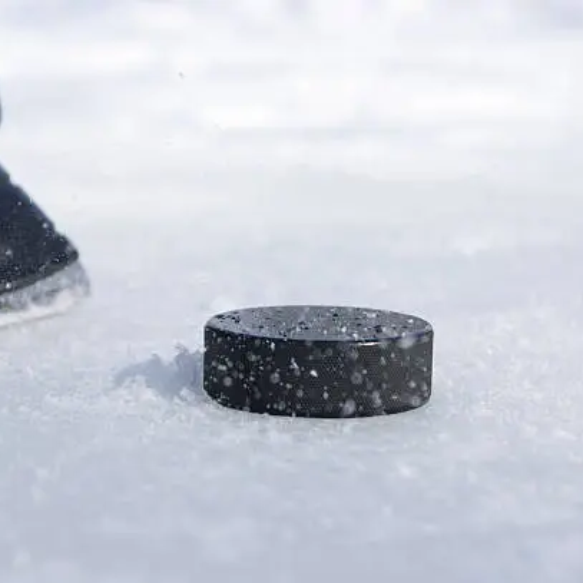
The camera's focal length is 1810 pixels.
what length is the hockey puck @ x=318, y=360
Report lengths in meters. The maximum extent of the hockey puck @ x=318, y=360 is roughly 0.076 m.
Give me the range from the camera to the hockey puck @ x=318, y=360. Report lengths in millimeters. The hockey puck @ x=318, y=360 has a depth from the camera of 601 mm.
